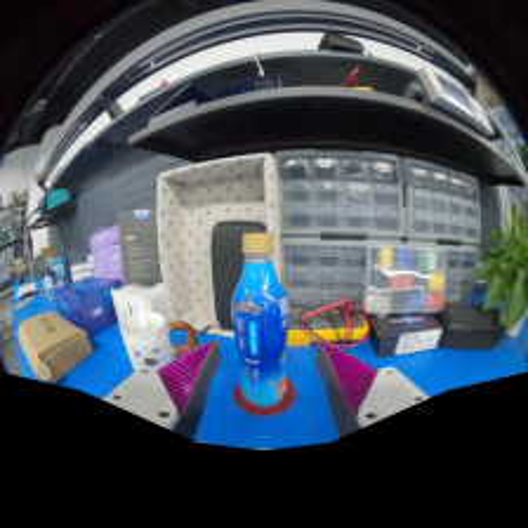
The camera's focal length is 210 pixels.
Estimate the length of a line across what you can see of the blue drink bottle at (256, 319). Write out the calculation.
Real span ~ 5.5 cm
Endpoints: (234, 319), (288, 319)
Span in the image = 288 - 234 = 54 px
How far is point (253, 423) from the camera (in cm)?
19.9
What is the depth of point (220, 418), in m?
0.204
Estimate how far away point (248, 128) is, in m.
0.387
